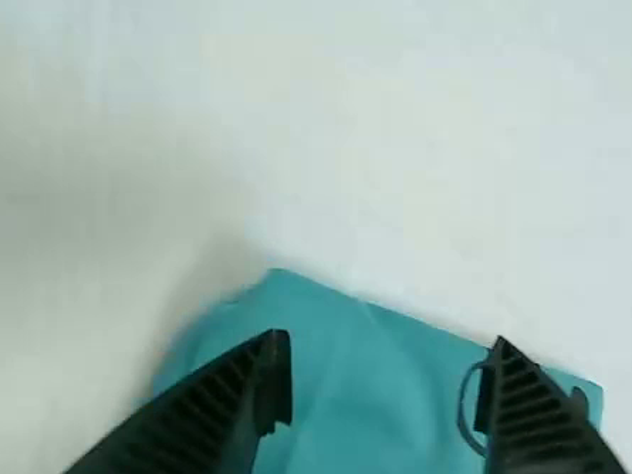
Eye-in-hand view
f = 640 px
[INFO] farther target (point <608, 216>, point <409, 420>): point <608, 216>
[INFO] camera range to point <395, 271>: 0.205 m
[INFO] point <338, 175> camera range: 0.202 m
[INFO] camera depth of point <84, 206>: 0.188 m
